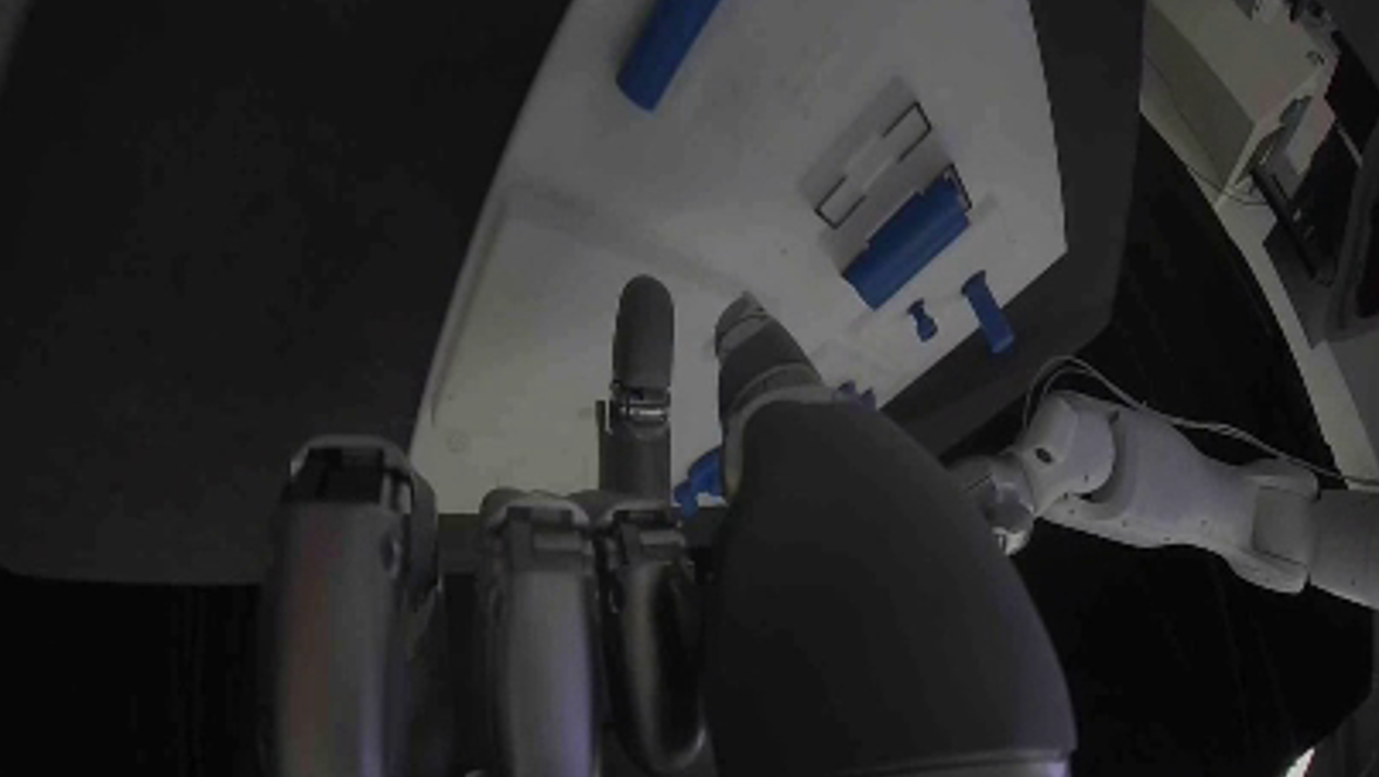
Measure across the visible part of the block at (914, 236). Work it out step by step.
Physical span ≈ 6.3 cm
Edge pixels: (858, 293), (962, 189)
Span in the image = √((962 - 858)² + (293 - 189)²) = 147 px
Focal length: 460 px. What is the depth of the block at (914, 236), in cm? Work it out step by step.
Depth = focal length · physical span / span in the image = 460 · 6.3 / 147 = 19.7 cm
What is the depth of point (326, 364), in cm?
16.0
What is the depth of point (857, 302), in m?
0.269
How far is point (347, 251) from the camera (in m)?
0.130
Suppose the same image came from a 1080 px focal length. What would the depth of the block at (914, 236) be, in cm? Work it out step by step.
Depth = focal length · physical span / span in the image = 1080 · 6.3 / 147 = 46.3 cm
